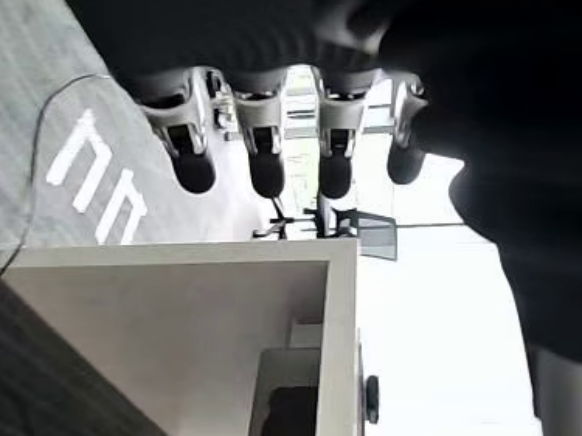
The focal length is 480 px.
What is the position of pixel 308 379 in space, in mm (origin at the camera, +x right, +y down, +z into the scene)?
(28, 285, 838)

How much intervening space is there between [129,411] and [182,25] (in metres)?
1.64

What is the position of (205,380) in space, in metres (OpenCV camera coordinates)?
(-0.237, 0.453, 1.345)

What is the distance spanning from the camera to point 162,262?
3.168ft

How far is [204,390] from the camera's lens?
139.2 cm

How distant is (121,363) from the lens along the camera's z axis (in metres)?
1.32

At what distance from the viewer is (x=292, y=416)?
800 millimetres

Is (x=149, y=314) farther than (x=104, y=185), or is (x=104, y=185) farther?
(x=104, y=185)

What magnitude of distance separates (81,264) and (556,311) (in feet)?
3.45

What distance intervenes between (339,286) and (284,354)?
0.17m

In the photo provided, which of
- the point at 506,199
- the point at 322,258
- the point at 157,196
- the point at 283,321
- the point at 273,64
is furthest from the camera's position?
the point at 157,196

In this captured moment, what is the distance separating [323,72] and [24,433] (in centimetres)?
127.0

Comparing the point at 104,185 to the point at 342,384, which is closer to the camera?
the point at 342,384

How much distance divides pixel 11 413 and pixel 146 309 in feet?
1.14

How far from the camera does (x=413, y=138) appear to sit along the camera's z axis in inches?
2.93

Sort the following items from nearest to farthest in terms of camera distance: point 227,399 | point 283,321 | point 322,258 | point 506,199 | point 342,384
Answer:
point 506,199, point 342,384, point 322,258, point 283,321, point 227,399

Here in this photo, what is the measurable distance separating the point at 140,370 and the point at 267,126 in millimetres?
1326

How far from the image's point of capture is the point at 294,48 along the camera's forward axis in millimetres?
77

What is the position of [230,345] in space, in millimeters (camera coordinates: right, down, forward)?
(-147, 308, 1171)

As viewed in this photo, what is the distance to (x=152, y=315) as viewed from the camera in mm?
1114

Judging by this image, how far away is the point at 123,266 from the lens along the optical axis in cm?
98.8

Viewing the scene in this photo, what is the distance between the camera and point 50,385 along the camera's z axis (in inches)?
46.67
